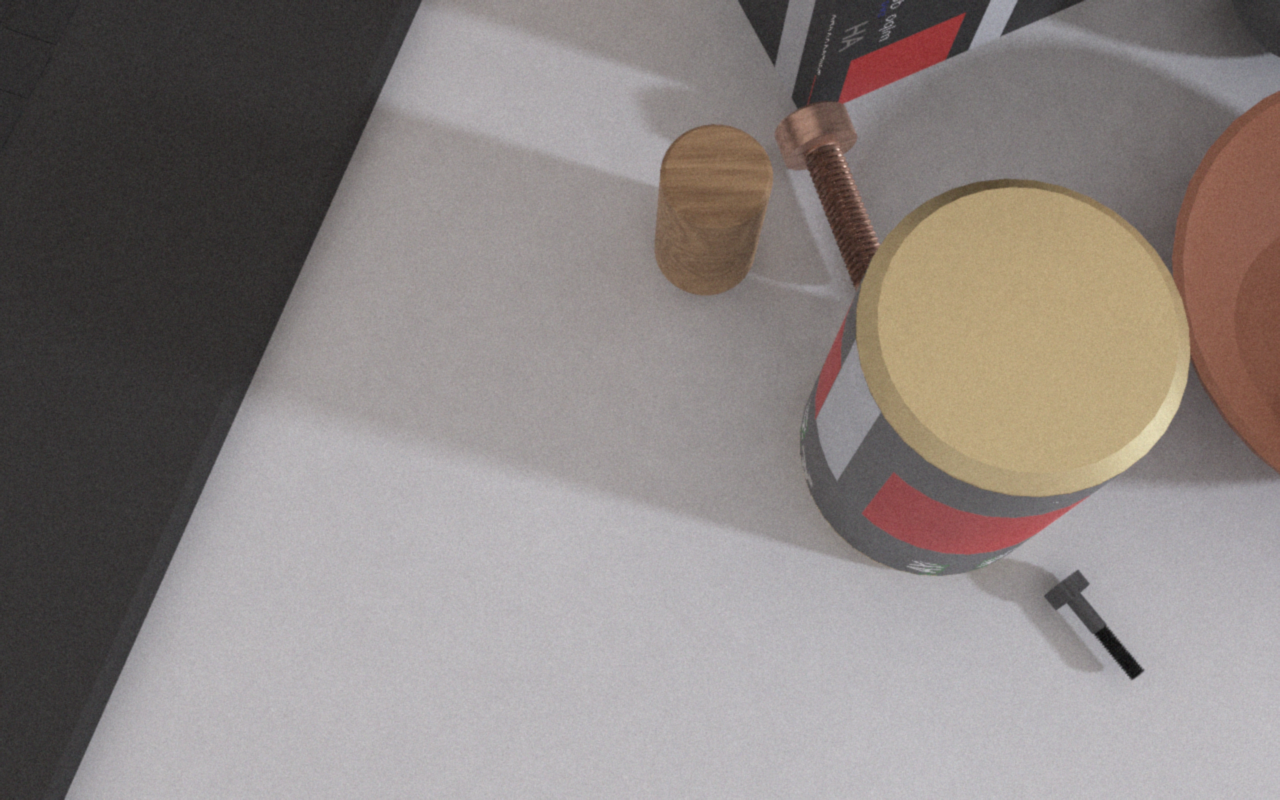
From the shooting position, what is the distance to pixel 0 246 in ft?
1.420

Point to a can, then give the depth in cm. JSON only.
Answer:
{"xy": [991, 375], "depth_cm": 32.5}

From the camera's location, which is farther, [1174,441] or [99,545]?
[1174,441]

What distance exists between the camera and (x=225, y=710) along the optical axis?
409mm

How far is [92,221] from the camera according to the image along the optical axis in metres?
0.436

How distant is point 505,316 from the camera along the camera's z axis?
0.443m

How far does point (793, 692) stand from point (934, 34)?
0.646 feet

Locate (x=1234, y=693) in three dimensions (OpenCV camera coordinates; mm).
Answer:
(165, 81, 416)

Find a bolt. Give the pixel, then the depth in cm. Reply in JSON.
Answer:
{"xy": [1092, 620], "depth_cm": 41.3}

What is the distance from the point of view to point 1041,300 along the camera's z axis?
12.99 inches

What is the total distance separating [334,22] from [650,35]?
9.7cm

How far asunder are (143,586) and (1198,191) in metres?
0.308

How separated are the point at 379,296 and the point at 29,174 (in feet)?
0.353

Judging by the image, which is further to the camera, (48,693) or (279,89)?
(279,89)

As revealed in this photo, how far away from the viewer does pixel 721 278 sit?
1.419ft

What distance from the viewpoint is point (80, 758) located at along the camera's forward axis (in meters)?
0.401

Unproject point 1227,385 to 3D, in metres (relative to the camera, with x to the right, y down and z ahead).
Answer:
(0.166, -0.004, 0.426)

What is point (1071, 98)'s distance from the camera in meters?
0.467
